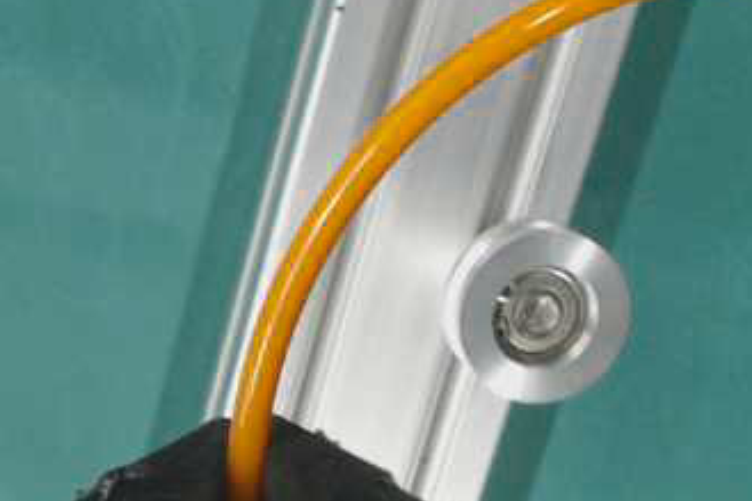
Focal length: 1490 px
> what depth is the small silver pulley seen at (x=536, y=316) at
Report lengths in mm. Roughly is fine. Return JSON.
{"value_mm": 268}
> Exceeds 60 mm in width: the small silver pulley seen at (x=536, y=316)? Return JSON.
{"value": false}
